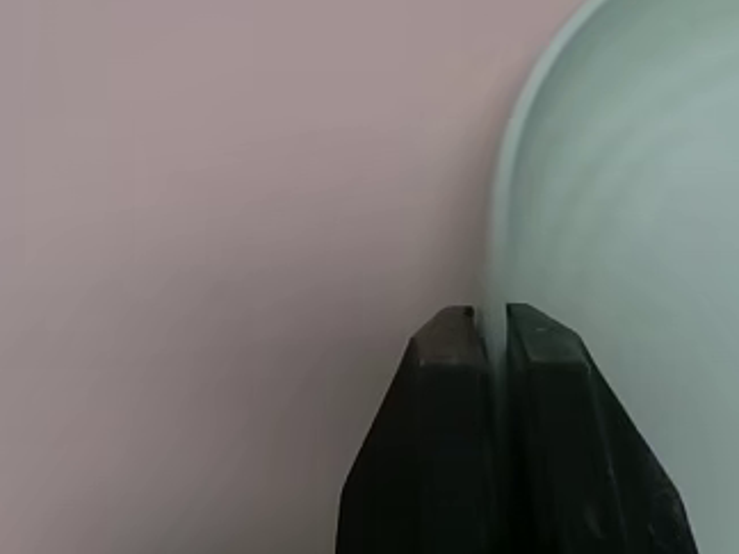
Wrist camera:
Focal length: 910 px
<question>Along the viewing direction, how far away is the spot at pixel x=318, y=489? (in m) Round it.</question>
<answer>0.14 meters.</answer>
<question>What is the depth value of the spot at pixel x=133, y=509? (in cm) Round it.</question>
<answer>14 centimeters.</answer>
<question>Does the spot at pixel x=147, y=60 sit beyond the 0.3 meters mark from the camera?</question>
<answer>No.</answer>
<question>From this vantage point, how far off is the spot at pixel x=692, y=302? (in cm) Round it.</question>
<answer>13 centimeters.</answer>
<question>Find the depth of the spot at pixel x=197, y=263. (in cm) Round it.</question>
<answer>16 centimeters.</answer>
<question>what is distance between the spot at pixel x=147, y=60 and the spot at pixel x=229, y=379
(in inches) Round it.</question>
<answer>3 inches.</answer>
